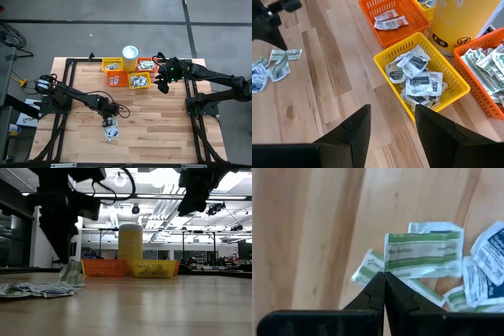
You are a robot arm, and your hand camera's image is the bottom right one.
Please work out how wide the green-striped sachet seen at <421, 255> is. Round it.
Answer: around 4 centimeters
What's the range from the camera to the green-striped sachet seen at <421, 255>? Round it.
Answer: around 14 centimeters
